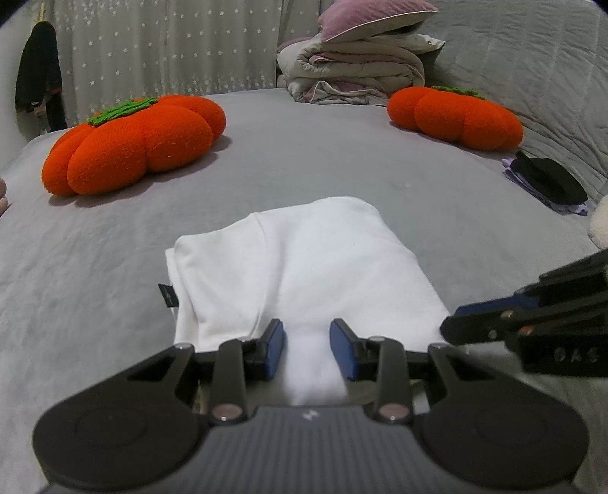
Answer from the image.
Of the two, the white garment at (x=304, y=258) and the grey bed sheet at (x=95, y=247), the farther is the grey bed sheet.
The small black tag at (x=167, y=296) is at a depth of 161 millimeters.
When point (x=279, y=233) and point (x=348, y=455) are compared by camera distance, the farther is point (x=279, y=233).
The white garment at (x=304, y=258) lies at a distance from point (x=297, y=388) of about 95 millimeters.
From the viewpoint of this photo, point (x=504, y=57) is 598 millimeters away.
